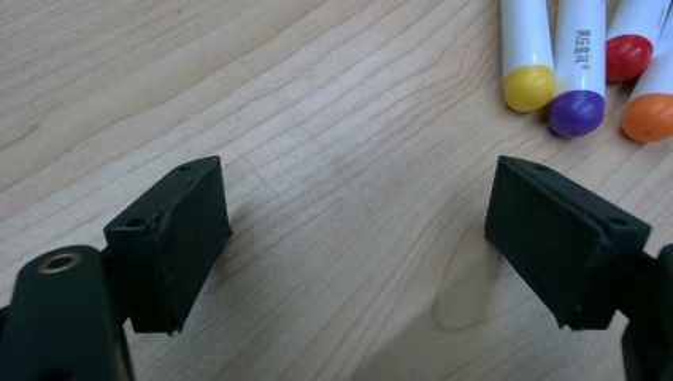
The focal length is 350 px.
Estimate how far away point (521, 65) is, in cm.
11.0
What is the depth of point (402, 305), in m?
0.093
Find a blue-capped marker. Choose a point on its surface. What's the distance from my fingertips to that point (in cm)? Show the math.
Where the fingertips would meet: at (351, 175), depth ≈ 10.8 cm
Blue-capped marker: at (578, 103), depth ≈ 10.4 cm
Ahead = object depth − fingertip depth = 10.4 − 10.8 = -0.4 cm
Right of the fingertips ≈ 6.9 cm
Down from the fingertips ≈ -2.2 cm
Distance = √(ahead² + right² + down²) = √((-0.4)² + 6.9² + (-2.2)²) = 7.3 cm
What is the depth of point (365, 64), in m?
0.127
